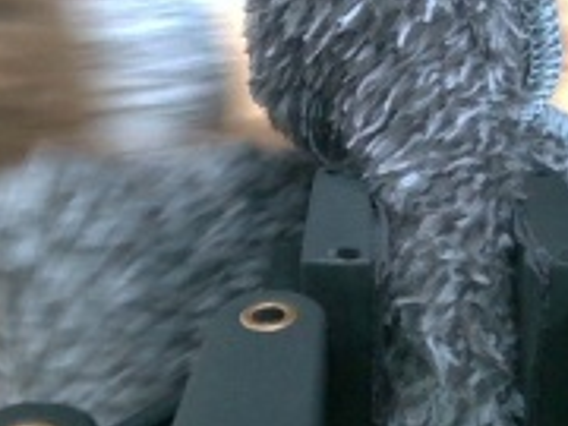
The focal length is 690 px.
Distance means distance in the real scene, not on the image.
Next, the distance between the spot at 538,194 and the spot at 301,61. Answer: 4.1 cm
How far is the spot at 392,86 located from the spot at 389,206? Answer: 1.8 cm
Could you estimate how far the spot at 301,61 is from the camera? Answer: 10.6 cm
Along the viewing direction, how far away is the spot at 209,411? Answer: 6.3 cm
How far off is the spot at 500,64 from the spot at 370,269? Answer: 4.0 cm
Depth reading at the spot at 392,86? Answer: 9.9 cm
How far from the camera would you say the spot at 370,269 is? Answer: 8.1 cm
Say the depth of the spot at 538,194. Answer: 9.5 cm
